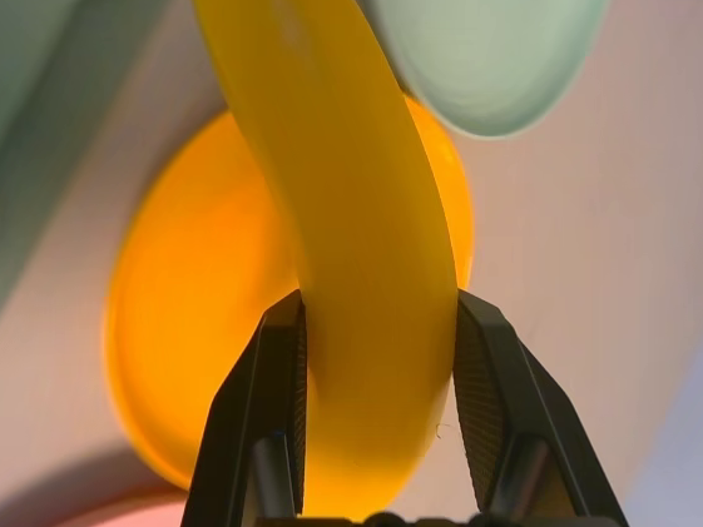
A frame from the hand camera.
<question>Let me know the depth of the spot at (288,463).</question>
<answer>It's 8.0 cm away.</answer>
<question>Say which is nearer to the lens: the banana near (345,227) or the spot at (489,183).</question>
<answer>The banana near (345,227), it seems.</answer>
<question>How much further away from here is the spot at (673,349) than the spot at (159,81)?</question>
<answer>The spot at (673,349) is farther by 47.0 cm.</answer>
<question>The spot at (436,35) is it farther from camera than the spot at (504,227)? Answer yes or no.</question>
<answer>No.</answer>
<question>What's the range from the camera to the spot at (702,237)?</question>
<answer>The depth is 58.6 cm.</answer>
<question>Could you tell me how far apart the spot at (702,237) and the banana near (345,227) really are?</question>
<answer>Around 63.7 cm.</answer>
